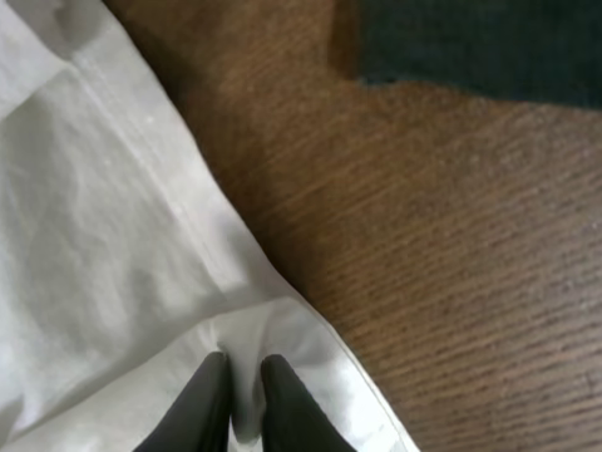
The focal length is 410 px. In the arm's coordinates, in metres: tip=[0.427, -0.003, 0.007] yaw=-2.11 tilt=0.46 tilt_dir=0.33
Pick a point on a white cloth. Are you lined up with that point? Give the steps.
White cloth: at (55, 261)
Where the gripper would land: (261, 349)
Offset right in the image ≈ -0.071 m
Offset up in the image ≈ 0.017 m
Image right, in the arm's axes = (cos(yaw), sin(yaw)) = (cos(-2.11), sin(-2.11)) = (-0.513, -0.858)
Image up, in the arm's axes = (-sin(yaw), cos(yaw)) = (0.858, -0.513)
Move = offset right * image right + offset up * image up = -0.071 * (-0.513, -0.858) + 0.017 * (0.858, -0.513) = (0.051, 0.052) m
Target = tip + move = (0.427, -0.003) + (0.051, 0.052) = (0.478, 0.049) m
Distance to move = sqrt(0.051^2 + 0.052^2) = 0.073 m
Lined up (within 0.02 m)? 0.073 >= 0.02, so no
